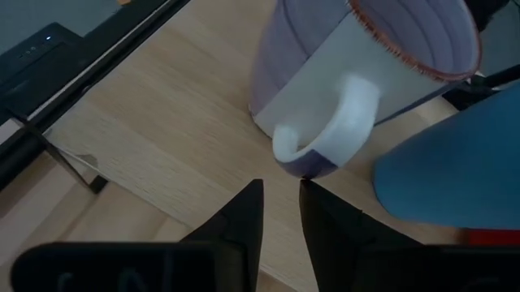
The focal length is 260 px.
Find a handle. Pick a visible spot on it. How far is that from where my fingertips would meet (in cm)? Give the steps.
Where the fingertips would meet: at (286, 194), depth ~ 11.0 cm
Handle: at (311, 162), depth ~ 9.4 cm
Ahead = object depth - fingertip depth = 9.4 - 11.0 = -1.6 cm
Right of the fingertips ~ 0.8 cm
Down from the fingertips ~ -1.4 cm
Total distance = sqrt(ahead**2 + right**2 + down**2) = sqrt((-1.6)**2 + 0.8**2 + (-1.4)**2) = 2.3 cm
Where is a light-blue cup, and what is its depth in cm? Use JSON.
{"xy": [447, 177], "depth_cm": 14.6}
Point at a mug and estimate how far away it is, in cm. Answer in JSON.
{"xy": [360, 57], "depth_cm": 8.4}
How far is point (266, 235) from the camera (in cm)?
15.6
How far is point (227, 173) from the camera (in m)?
0.16
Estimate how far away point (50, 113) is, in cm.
11.9
